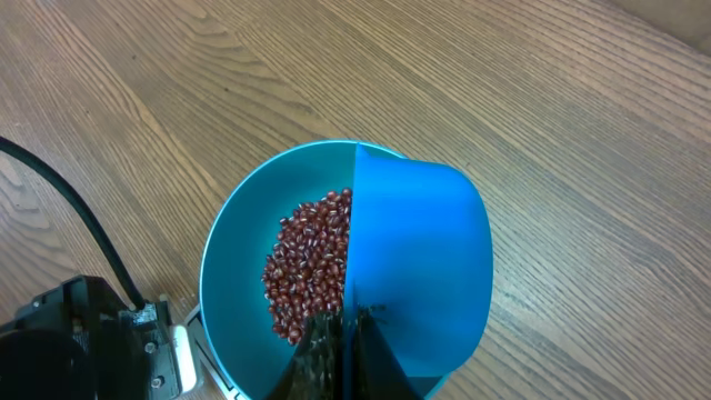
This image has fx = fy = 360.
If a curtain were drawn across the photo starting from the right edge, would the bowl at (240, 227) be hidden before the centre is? no
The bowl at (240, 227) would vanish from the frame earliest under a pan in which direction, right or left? right
